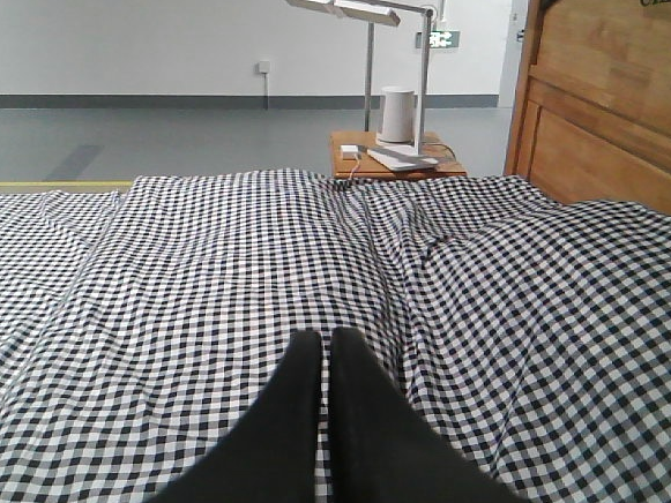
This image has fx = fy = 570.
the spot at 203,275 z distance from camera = 37.2in
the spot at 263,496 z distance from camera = 2.6in
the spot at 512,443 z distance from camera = 26.0in
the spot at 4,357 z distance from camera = 33.8in
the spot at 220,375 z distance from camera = 27.6in
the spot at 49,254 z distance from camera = 45.9in
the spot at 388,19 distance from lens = 53.4in
